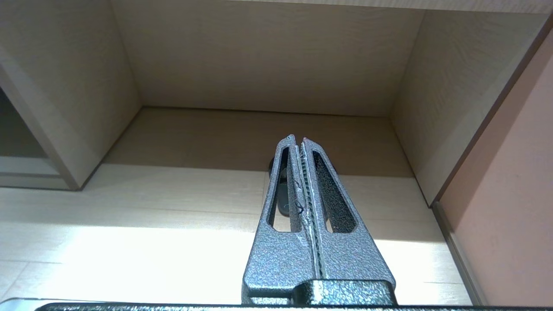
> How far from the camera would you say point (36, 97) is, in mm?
That's 731 mm.
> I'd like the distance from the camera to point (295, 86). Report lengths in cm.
121.8 cm from the camera.
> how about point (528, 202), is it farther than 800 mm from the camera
no
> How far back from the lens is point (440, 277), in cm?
I'd say 75.1 cm.
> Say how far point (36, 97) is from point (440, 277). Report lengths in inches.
Roughly 46.8 in.
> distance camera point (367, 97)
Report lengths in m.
Somewhere near 1.245 m.
